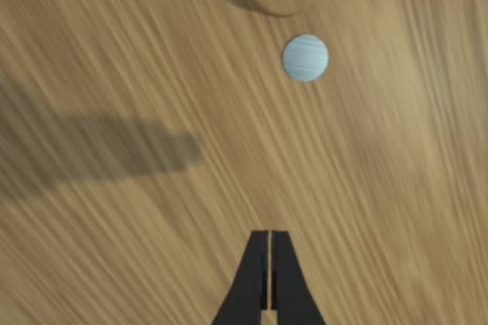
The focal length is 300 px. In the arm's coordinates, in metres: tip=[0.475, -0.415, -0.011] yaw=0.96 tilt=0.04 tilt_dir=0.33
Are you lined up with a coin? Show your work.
Coin: at (305, 58)
Spot straight below the gripper: (266, 164)
Offset right in the image ≈ 0.021 m
Offset up in the image ≈ 0.066 m
Image right, in the arm's axes = (cos(yaw), sin(yaw)) = (cos(0.96), sin(0.96)) = (0.574, 0.819)
Image up, in the arm's axes = (-sin(yaw), cos(yaw)) = (-0.819, 0.574)
Move = offset right × image right + offset up × image up = 0.021 × (0.574, 0.819) + 0.066 × (-0.819, 0.574) = (-0.042, 0.055) m
Target = tip + move = (0.475, -0.415) + (-0.042, 0.055) = (0.433, -0.360) m
Length of the move = √((-0.042)² + 0.055²) = 0.069 m
Lined up (within 0.02 m)? 0.069 ≥ 0.02, so no
